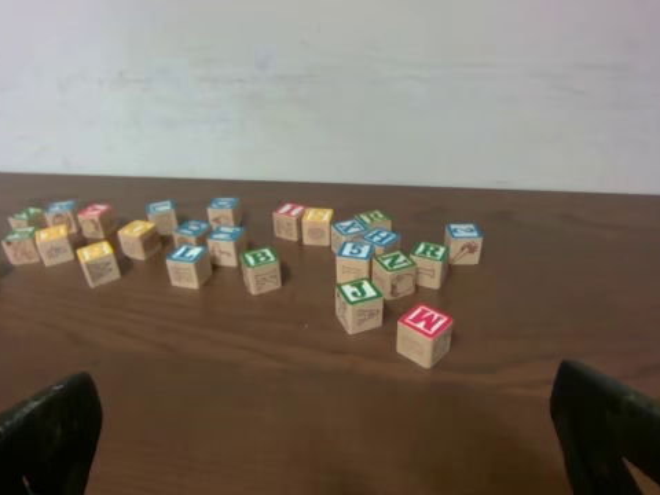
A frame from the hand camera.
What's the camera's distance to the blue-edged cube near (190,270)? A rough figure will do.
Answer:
41cm
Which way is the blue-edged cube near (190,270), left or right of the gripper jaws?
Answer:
Left
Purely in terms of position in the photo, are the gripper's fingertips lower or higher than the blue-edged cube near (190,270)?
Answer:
Lower
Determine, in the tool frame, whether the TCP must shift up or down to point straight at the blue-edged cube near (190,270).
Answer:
Down
